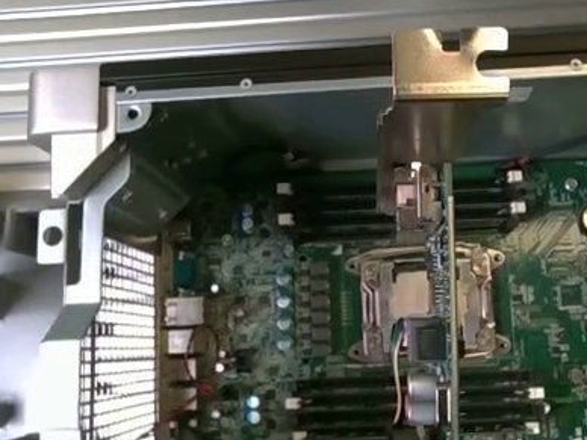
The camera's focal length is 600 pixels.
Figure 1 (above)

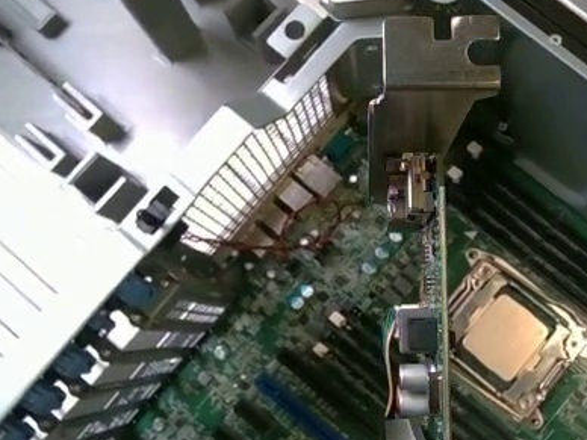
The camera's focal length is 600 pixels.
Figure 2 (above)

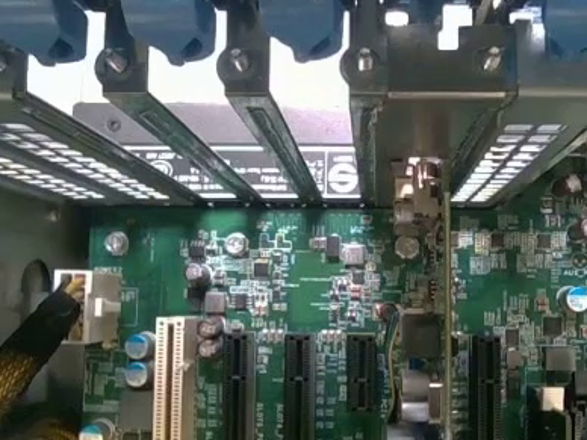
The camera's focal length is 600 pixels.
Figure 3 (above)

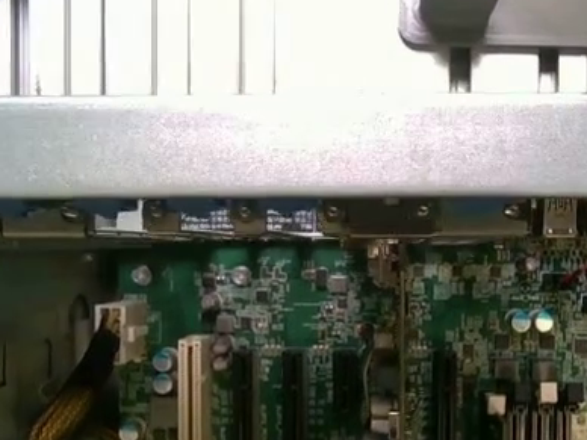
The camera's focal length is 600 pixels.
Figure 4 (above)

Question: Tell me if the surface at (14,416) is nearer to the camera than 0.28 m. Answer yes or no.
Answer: yes

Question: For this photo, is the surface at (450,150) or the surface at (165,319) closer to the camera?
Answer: the surface at (450,150)

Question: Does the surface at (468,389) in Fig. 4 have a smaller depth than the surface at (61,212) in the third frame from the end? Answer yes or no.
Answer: yes

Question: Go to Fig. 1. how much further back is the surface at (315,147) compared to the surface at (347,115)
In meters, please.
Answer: approx. 0.064 m

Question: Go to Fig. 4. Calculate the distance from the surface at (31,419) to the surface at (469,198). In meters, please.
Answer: approx. 0.177 m

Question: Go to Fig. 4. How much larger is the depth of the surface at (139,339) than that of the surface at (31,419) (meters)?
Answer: approx. 0.038 m

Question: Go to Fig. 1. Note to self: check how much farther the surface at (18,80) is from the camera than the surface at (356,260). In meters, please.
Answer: approx. 0.092 m

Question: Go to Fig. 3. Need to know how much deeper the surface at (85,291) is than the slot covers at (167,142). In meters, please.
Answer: approx. 0.054 m

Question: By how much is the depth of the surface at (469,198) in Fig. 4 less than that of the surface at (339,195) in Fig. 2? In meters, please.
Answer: 0.289 m

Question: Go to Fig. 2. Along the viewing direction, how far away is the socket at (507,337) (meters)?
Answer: approx. 0.345 m

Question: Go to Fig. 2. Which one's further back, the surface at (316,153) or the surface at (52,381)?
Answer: the surface at (316,153)

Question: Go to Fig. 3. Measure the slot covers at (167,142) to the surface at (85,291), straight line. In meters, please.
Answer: approx. 0.075 m

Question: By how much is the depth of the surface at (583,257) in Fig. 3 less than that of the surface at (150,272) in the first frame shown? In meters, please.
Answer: 0.169 m

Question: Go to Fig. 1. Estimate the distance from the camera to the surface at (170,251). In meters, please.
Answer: approx. 0.391 m

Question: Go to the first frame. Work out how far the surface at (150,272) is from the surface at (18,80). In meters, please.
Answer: approx. 0.215 m

